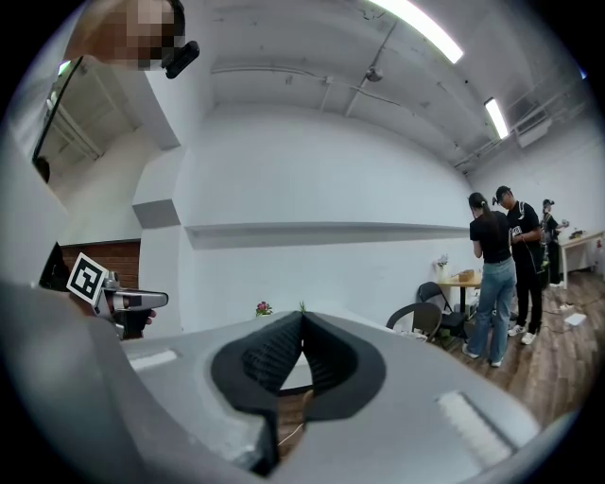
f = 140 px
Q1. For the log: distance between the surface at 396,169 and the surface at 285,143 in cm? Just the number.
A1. 139.4

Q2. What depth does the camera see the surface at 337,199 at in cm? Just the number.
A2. 120.5

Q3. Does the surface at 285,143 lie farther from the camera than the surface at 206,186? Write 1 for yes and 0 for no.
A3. 1

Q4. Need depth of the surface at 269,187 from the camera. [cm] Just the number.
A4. 109.9

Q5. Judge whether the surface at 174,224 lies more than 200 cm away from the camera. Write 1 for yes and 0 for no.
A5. 0

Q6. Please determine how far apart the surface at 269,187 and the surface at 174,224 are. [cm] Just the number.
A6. 79.6

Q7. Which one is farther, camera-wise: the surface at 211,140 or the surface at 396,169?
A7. surface at 396,169

